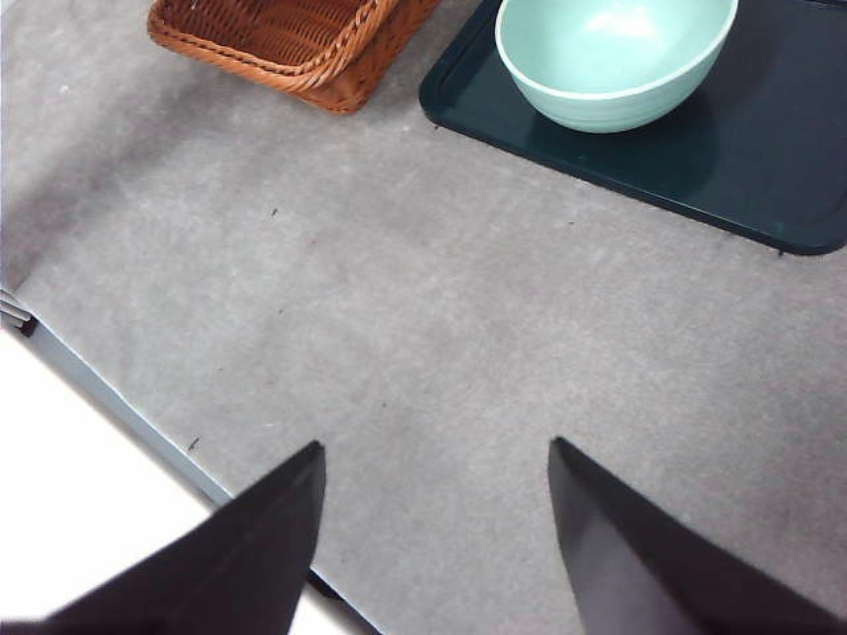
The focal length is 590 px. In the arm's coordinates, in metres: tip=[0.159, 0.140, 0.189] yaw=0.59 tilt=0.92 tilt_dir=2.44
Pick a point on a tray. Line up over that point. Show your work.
Tray: pixel (741, 160)
Going straight down, the gripper lands at: (564, 556)
Offset right in the picture ≈ 0.112 m
Offset up in the picture ≈ 0.190 m
Picture right, in the arm's axes = (cos(yaw), sin(yaw)) = (cos(0.59), sin(0.59)) = (0.831, 0.556)
Picture up, in the arm's axes = (-sin(yaw), cos(yaw)) = (-0.556, 0.831)
Move = offset right * picture right + offset up * picture up = 0.112 * (0.831, 0.556) + 0.190 * (-0.556, 0.831) = (-0.013, 0.220) m
Goal = tip + move = (0.159, 0.140) + (-0.013, 0.220) = (0.146, 0.360) m
Distance to move = sqrt((-0.013)^2 + 0.220^2) = 0.220 m
Lined up before the move (within 0.02 m)? 0.220 >= 0.02, so no
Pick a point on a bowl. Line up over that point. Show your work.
Bowl: pixel (612, 56)
Going straight down, the gripper lands at: (564, 556)
Offset right in the picture ≈ 0.059 m
Offset up in the picture ≈ 0.280 m
Picture right, in the arm's axes = (cos(yaw), sin(yaw)) = (cos(0.59), sin(0.59)) = (0.831, 0.556)
Picture up, in the arm's axes = (-sin(yaw), cos(yaw)) = (-0.556, 0.831)
Move = offset right * picture right + offset up * picture up = 0.059 * (0.831, 0.556) + 0.280 * (-0.556, 0.831) = (-0.107, 0.265) m
Goal = tip + move = (0.159, 0.140) + (-0.107, 0.265) = (0.052, 0.405) m
Distance to move = sqrt((-0.107)^2 + 0.265^2) = 0.286 m
Lined up before the move (within 0.02 m)? 0.286 >= 0.02, so no
